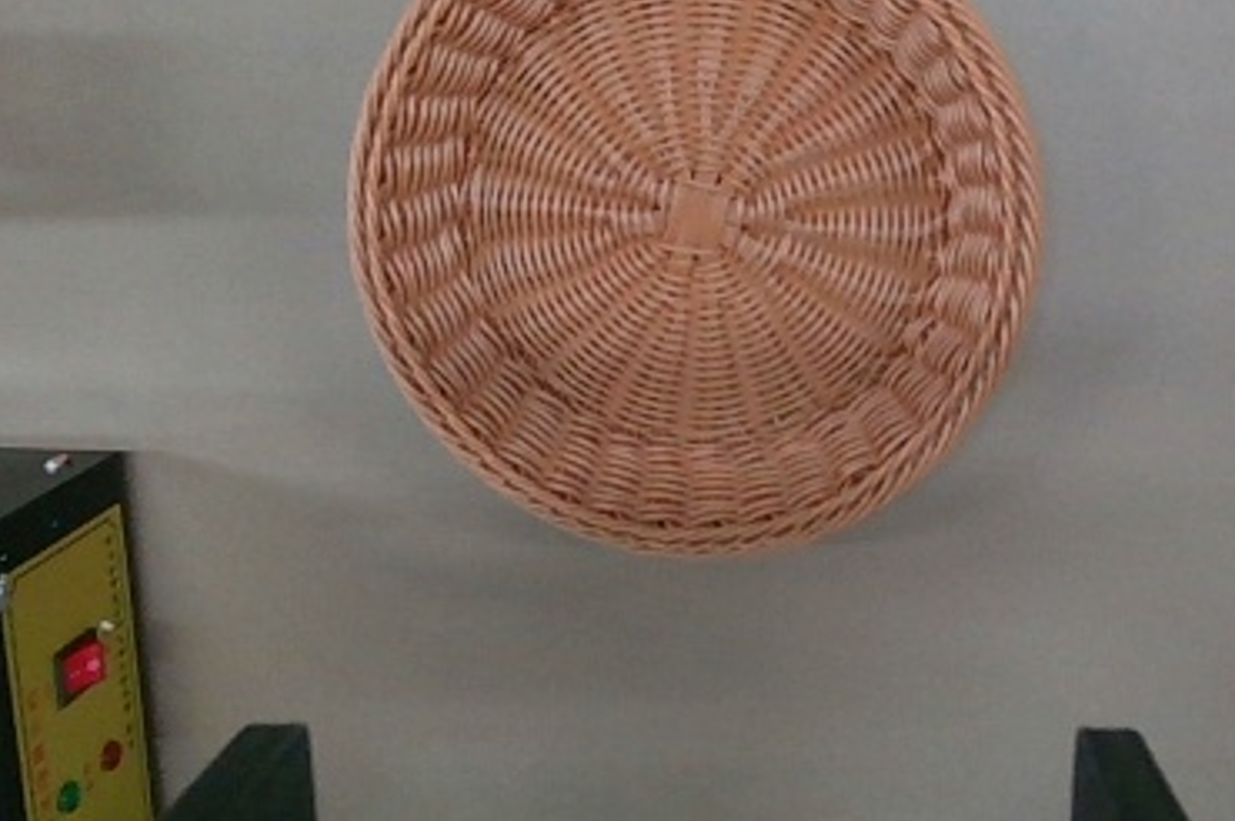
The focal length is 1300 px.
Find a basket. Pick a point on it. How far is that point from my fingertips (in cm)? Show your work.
Where the fingertips would meet: pixel (704, 749), depth ≈ 16.3 cm
Basket: pixel (692, 208), depth ≈ 58.6 cm
Ahead = object depth - fingertip depth = 58.6 - 16.3 = 42.3 cm
Right of the fingertips ≈ -3.6 cm
Down from the fingertips ≈ -10.9 cm
Straight-line distance = √(ahead² + right² + down²) = √(42.3² + (-3.6)² + (-10.9)²) = 43.8 cm
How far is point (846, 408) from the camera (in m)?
0.60
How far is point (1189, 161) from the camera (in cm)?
59.1
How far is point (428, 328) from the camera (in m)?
0.57
